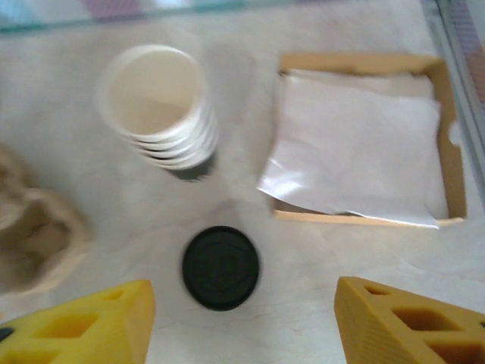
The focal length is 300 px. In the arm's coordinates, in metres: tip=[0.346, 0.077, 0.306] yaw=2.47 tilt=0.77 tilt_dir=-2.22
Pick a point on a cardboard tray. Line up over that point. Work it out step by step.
Cardboard tray: pixel (447, 114)
Spot straight below the gripper: (248, 284)
Gap right in the image ~ 0.254 m
Gap up in the image ~ 0.199 m
Image right, in the arm's axes = (cos(yaw), sin(yaw)) = (cos(2.47), sin(2.47)) = (-0.783, 0.622)
Image up, in the arm's axes = (-sin(yaw), cos(yaw)) = (-0.622, -0.783)
Move = gap right * image right + gap up * image up = 0.254 * (-0.783, 0.622) + 0.199 * (-0.622, -0.783) = (-0.323, 0.002) m
Target = tip + move = (0.346, 0.077) + (-0.323, 0.002) = (0.023, 0.079) m
Distance to move = sqrt((-0.323)**2 + 0.002**2) = 0.323 m
Lined up before moving (within 0.02 m)? 0.323 >= 0.02, so no
